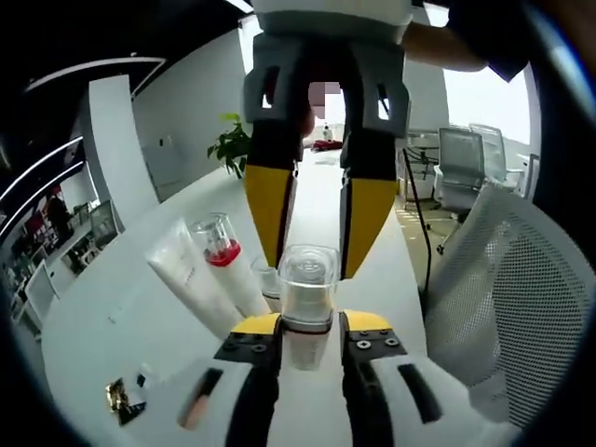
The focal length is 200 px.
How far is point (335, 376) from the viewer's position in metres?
0.173

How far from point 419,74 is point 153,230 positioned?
8.854ft

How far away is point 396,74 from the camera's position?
7.2 cm

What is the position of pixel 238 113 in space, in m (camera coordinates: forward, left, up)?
(2.175, 0.816, 1.434)

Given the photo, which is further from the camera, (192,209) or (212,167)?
(212,167)

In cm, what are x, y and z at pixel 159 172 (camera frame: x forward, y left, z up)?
(279.7, 257.2, 91.9)

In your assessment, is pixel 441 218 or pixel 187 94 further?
pixel 187 94

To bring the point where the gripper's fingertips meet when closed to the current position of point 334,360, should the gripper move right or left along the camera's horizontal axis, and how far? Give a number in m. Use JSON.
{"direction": "right", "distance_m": 0.042}

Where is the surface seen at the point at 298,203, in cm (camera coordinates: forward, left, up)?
(58.6, 0.9, 6.0)

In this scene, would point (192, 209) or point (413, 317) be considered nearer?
point (413, 317)

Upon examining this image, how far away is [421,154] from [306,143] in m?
1.226

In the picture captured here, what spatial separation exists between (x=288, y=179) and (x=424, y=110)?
243.8cm

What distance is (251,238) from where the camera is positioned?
18.07 inches

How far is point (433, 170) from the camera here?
1.691 m

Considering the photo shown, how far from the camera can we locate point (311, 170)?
0.879m

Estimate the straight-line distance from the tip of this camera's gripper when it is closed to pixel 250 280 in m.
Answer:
0.127

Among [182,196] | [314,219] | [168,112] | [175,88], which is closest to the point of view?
[314,219]

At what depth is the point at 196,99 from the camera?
2112mm

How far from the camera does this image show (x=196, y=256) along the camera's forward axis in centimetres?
17.0

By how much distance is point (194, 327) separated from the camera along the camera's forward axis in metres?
0.252

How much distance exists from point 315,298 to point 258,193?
0.056m

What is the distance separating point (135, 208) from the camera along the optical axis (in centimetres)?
199.0

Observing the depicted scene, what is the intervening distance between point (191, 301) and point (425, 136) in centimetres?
218.2

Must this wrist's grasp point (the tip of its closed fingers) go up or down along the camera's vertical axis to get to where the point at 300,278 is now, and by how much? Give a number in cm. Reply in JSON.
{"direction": "up", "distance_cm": 2.4}

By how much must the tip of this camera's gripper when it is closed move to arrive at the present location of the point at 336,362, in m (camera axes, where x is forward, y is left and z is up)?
(0.065, -0.044, -0.116)

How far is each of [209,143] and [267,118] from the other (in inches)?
114.42

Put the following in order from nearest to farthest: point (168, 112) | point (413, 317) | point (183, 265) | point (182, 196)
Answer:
point (183, 265) → point (413, 317) → point (182, 196) → point (168, 112)
